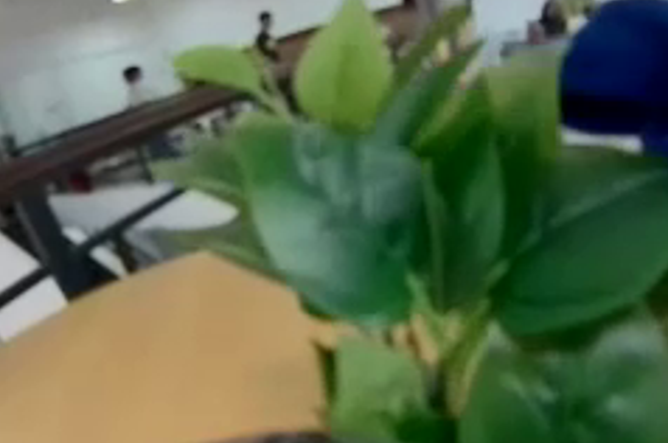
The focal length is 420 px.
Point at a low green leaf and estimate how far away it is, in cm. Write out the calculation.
Location: (332, 203)
Opposite edges: (254, 222), (422, 222)
Size in pixels = 422 - 254 = 168 px
Real size ≈ 4.7 cm
Distance from the camera = focal length × real size / size in pixels = 420 × 4.7 / 168 = 11.8 cm
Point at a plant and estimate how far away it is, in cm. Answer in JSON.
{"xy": [402, 236], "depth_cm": 11.3}
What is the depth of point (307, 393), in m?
0.361
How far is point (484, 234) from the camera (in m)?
0.103
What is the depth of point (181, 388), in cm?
40.4
